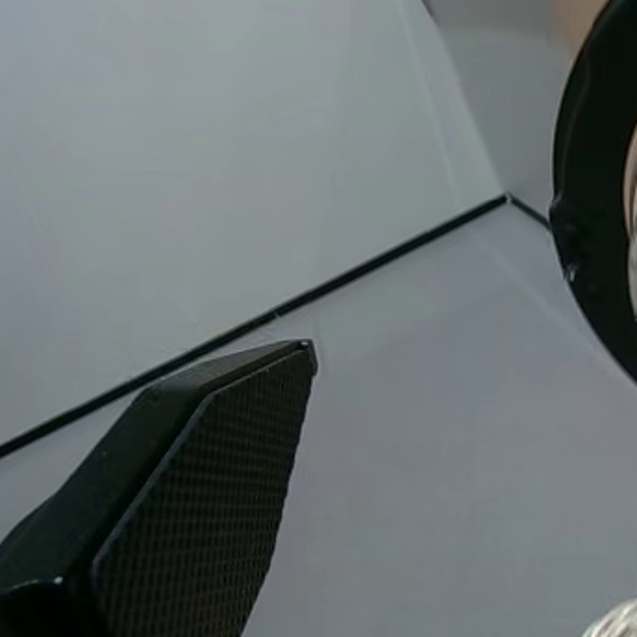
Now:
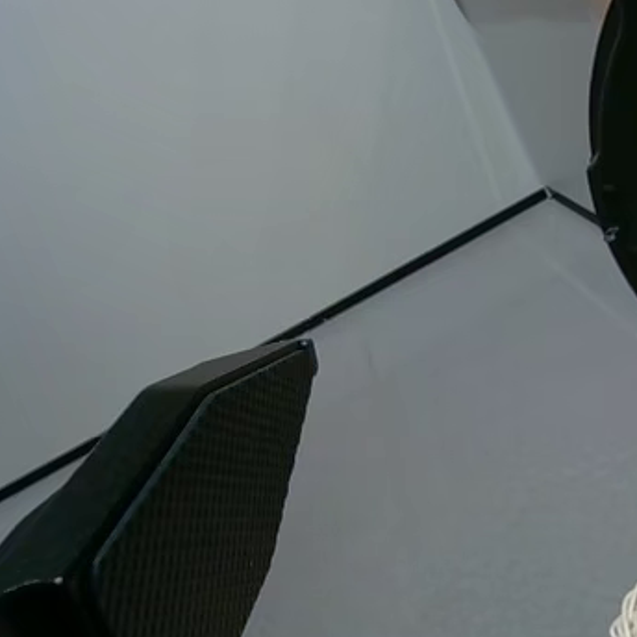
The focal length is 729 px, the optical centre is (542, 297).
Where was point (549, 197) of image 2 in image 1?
[508, 202]
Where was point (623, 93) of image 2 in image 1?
[587, 140]
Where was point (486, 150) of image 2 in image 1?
[447, 154]
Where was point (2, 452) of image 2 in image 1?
out of view
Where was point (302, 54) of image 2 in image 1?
[265, 49]
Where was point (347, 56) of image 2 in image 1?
[310, 53]
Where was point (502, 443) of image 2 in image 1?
[455, 453]
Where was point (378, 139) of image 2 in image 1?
[339, 138]
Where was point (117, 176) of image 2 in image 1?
[67, 165]
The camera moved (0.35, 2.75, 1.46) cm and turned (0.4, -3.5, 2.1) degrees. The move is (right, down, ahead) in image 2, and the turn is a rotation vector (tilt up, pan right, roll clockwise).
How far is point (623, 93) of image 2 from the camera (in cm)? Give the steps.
Same point in image 1: (587, 140)
Lens distortion: small
Corrected for the turn = (587, 140) rotated by (-0.4, 3.5, -2.1) degrees = (626, 142)
Parallax in y = 142 - 93 = 49 px
Pixels from centre = 142 - 297 = -155 px
Depth = (focal length * move down - pixels from centre * move ahead) / parallax = (729 * 2.75 - (-155) * 1.46) / 49 = (2004.75 - (-226.3)) / 49 = 2231.05 / 49 = 45.5 cm
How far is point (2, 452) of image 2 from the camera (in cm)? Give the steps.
Same point in image 1: out of view, so can't triangulate
Depth by eye ~ 168.1 cm
